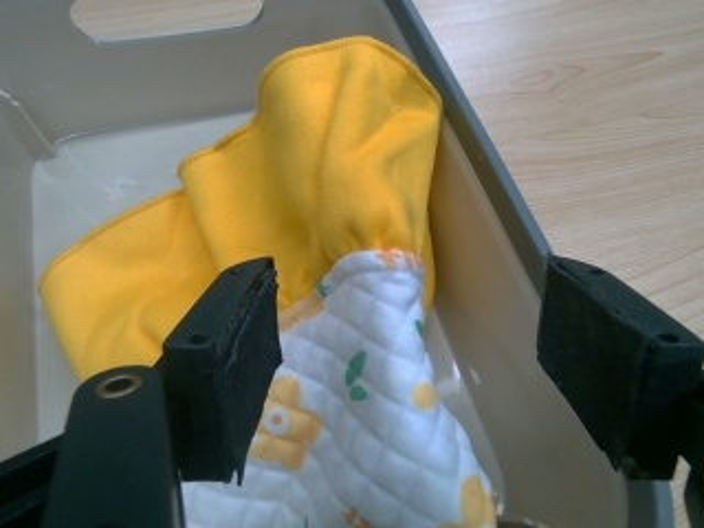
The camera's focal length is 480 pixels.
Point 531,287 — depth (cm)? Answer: Roughly 15.3 cm.
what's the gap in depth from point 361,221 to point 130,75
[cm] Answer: Something like 9.7 cm.
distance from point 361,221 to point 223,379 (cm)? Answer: About 7.7 cm.
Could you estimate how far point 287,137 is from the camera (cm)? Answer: The camera is 15.7 cm from point 287,137.
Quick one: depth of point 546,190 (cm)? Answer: I'd say 27.3 cm.
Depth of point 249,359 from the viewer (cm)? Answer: Looks like 8.2 cm.
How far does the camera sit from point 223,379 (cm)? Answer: The camera is 7.1 cm from point 223,379.
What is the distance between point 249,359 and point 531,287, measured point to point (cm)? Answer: ~10.4 cm
